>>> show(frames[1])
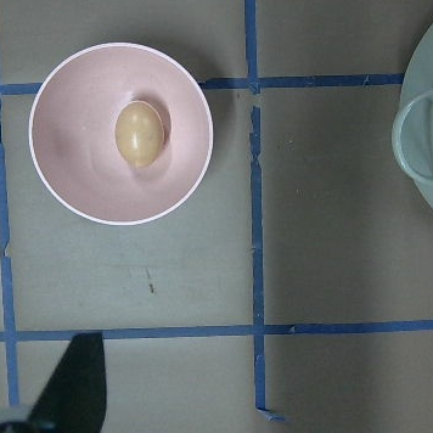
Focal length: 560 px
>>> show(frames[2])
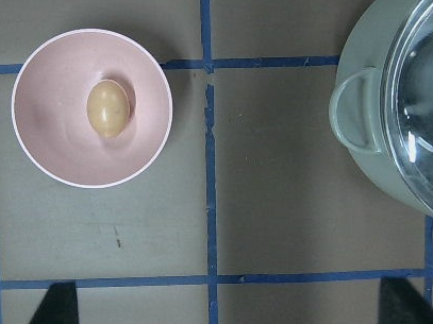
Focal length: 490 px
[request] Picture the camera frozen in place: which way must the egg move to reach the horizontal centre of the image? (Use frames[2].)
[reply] right
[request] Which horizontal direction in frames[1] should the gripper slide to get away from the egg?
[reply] right
